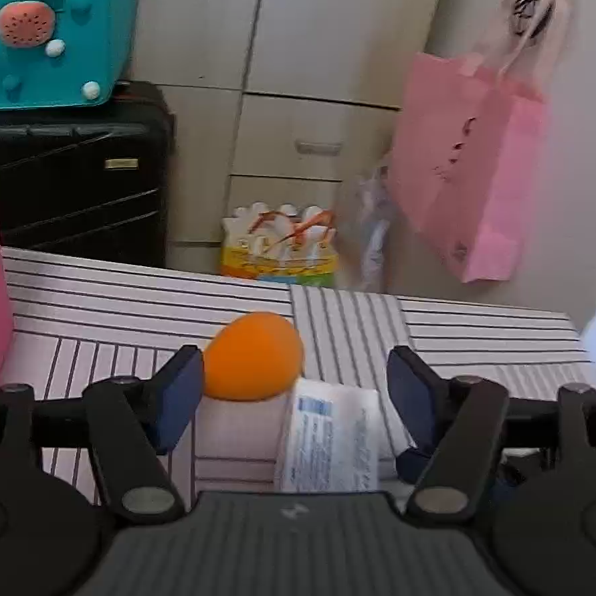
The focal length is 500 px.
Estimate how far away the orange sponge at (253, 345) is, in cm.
23.3
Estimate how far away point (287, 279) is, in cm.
108.4
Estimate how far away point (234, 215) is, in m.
1.108
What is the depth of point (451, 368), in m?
0.281
